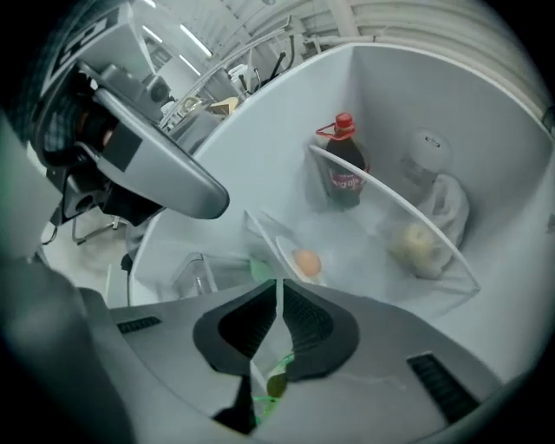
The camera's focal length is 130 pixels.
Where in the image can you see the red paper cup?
This image doesn't seem to have a red paper cup in it.
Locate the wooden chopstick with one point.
I can't spot any wooden chopstick.
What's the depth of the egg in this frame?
The range from the camera to the egg is 24.1 cm.
